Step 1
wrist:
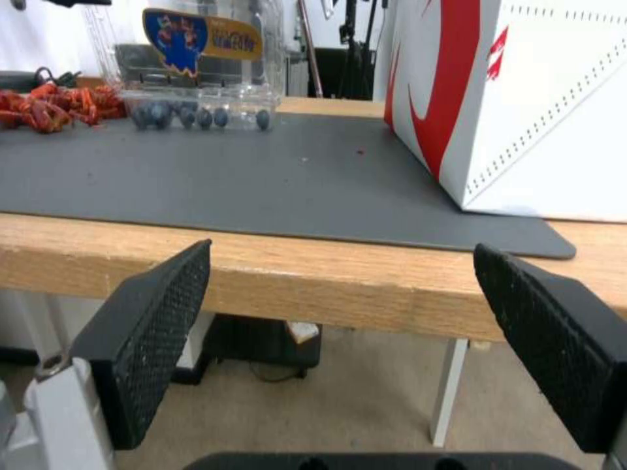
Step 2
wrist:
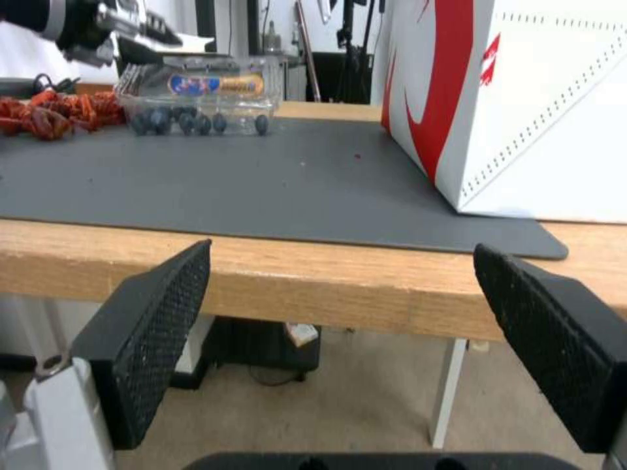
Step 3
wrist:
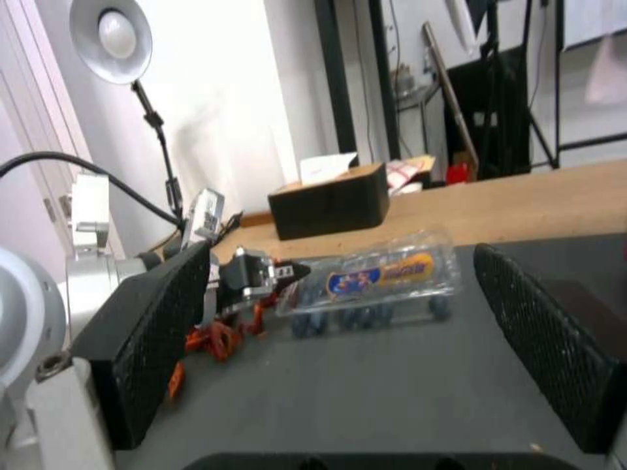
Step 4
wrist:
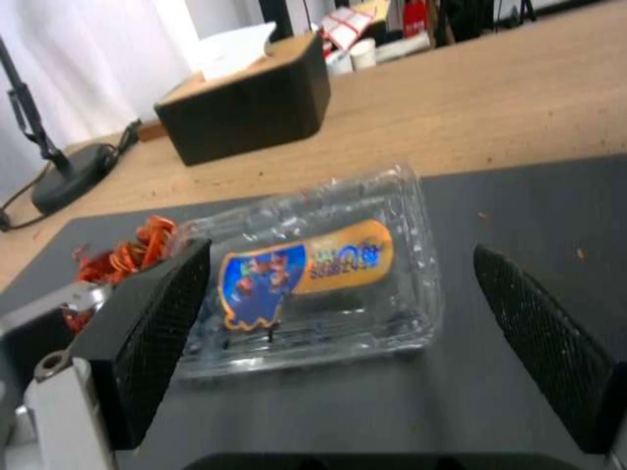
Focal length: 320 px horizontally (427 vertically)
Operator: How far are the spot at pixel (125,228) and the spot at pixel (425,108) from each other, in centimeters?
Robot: 40.6 cm
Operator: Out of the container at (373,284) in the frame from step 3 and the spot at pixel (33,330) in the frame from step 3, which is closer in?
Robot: the spot at pixel (33,330) in the frame from step 3
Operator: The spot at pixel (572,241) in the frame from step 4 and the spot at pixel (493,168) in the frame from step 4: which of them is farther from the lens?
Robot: the spot at pixel (493,168) in the frame from step 4
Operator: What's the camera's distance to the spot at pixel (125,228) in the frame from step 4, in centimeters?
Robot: 43.0 cm
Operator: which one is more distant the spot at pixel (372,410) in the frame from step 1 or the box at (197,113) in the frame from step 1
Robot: the spot at pixel (372,410) in the frame from step 1
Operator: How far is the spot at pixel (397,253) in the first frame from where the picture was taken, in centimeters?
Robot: 16.0 cm
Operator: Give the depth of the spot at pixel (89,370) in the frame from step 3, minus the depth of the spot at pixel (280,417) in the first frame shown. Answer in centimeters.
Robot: -96.3 cm
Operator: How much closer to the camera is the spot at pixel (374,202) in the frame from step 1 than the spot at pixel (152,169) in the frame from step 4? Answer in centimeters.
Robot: 31.0 cm
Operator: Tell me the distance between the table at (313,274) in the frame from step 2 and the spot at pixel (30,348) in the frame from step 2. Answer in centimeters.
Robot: 137.6 cm
